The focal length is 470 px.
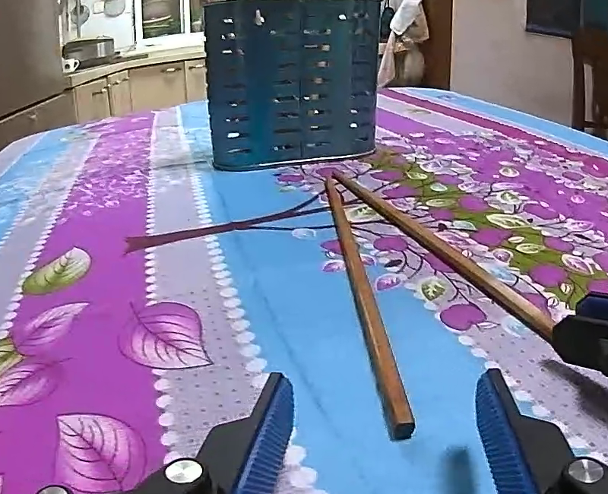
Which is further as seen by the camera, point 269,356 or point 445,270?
point 445,270

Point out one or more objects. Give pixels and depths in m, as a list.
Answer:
- tabletop (4,211): 0.346 m

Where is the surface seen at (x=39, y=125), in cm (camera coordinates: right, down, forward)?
(-66.7, -29.7, 100.1)

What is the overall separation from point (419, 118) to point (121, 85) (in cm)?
253.8

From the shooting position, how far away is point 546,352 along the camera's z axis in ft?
0.52

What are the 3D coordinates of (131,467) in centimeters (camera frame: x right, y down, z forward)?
(-5.5, 6.5, 12.5)

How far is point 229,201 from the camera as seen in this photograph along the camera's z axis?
1.042 ft

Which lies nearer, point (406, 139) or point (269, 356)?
point (269, 356)

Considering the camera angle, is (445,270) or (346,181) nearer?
(445,270)

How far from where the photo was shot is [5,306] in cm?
21.1

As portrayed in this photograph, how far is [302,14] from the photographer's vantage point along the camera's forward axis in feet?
1.09

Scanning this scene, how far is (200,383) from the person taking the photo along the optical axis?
0.16 m

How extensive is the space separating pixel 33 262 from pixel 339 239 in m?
0.19

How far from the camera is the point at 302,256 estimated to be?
0.24 meters

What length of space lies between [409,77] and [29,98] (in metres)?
1.27

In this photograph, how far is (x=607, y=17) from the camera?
1.75 metres

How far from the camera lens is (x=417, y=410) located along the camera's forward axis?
0.461ft

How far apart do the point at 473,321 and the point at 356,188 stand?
160 mm
